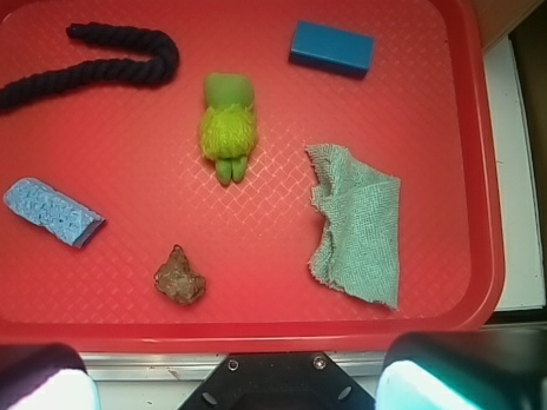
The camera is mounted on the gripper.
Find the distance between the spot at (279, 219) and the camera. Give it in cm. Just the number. 29.7
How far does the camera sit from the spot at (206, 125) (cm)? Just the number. 28.1
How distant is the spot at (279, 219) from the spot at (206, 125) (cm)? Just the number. 8.8
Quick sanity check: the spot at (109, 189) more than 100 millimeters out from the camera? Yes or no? yes
